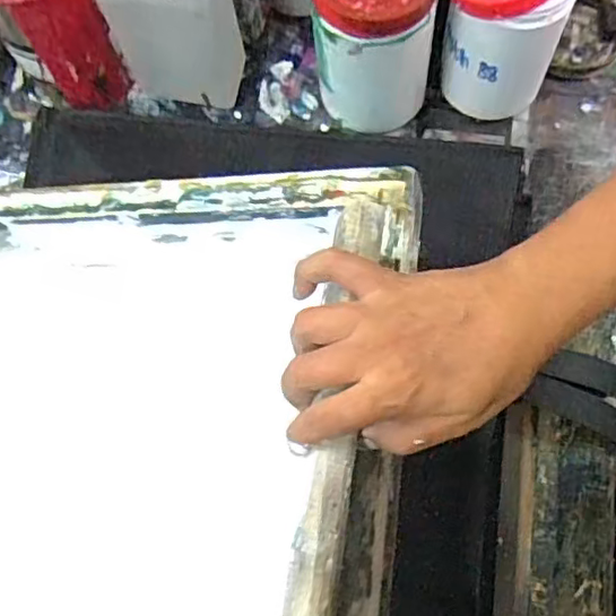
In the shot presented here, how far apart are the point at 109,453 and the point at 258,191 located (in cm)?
24.8

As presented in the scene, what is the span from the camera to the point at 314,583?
0.314 m

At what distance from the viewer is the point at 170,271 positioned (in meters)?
0.548

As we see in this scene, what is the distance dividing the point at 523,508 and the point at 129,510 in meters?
0.331

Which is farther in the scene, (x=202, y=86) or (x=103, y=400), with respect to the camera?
(x=202, y=86)

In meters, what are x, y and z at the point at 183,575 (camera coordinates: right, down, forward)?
(-0.093, 0.202, 0.468)

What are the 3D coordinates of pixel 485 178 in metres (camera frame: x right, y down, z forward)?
(0.174, -0.123, 0.630)

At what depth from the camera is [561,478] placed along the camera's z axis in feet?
1.754

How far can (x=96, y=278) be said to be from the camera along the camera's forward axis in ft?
1.856

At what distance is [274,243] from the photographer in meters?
0.511

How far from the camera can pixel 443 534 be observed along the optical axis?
529 mm

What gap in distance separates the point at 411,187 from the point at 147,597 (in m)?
0.354

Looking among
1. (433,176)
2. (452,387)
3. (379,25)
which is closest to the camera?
(452,387)

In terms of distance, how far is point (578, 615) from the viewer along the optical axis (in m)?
0.490

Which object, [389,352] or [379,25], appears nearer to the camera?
[389,352]

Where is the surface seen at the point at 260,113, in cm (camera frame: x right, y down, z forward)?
(-4.3, -18.6, 66.3)

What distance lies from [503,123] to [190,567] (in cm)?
50.6

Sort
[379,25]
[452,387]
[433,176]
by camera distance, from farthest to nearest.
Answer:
1. [433,176]
2. [379,25]
3. [452,387]

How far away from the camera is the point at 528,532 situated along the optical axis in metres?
0.521

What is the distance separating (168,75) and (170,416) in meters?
0.326

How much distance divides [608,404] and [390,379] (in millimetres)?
323

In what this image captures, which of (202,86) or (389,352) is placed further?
(202,86)

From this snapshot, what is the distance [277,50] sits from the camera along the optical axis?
2.238 ft
